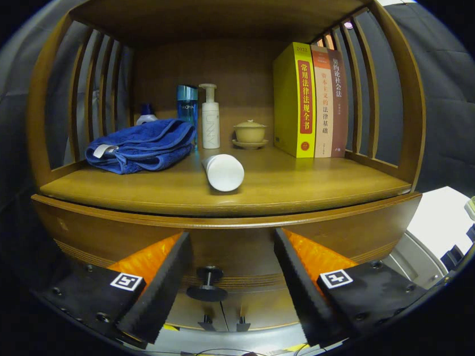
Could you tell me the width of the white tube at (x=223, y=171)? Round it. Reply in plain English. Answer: Around 0.04 m, I'd say.
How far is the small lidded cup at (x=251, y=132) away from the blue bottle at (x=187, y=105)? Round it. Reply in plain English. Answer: I'd say 0.17 m.
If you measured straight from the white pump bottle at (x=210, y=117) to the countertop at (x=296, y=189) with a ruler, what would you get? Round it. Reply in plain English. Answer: Close to 0.32 m.
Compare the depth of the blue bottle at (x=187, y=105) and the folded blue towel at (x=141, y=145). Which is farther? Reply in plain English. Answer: The blue bottle is further.
